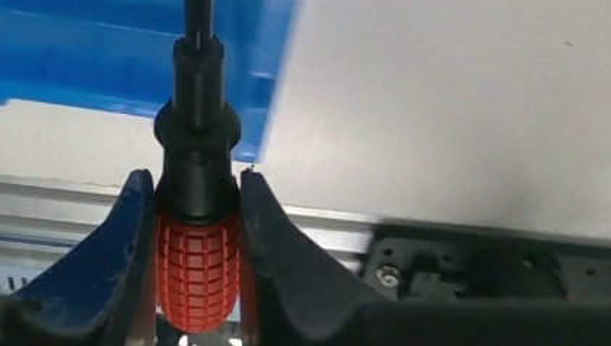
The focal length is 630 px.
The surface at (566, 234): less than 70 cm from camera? yes
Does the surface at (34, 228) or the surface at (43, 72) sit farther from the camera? the surface at (34, 228)
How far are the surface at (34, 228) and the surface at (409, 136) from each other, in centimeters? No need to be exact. 25 cm
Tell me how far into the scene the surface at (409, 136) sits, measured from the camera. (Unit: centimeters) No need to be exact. 38 cm
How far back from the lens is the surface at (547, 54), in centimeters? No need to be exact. 35 cm
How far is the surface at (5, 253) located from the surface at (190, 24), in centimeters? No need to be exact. 37 cm
